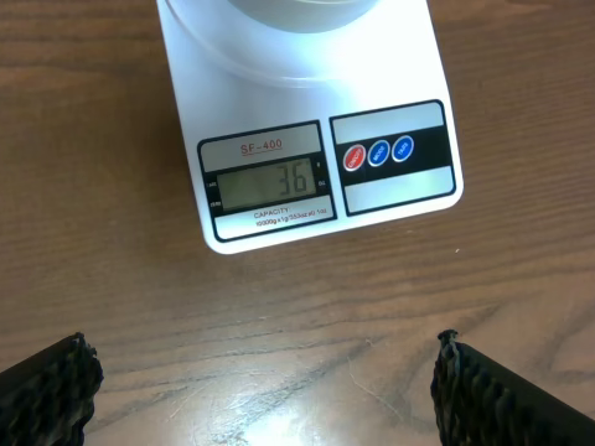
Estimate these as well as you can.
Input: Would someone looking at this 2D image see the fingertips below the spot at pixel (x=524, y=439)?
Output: no
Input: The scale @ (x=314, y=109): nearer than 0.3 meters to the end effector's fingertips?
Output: yes
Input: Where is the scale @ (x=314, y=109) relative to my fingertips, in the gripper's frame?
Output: right by 0.025 meters, up by 0.032 meters, forward by 0.153 meters
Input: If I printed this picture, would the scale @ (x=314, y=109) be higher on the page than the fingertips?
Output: yes
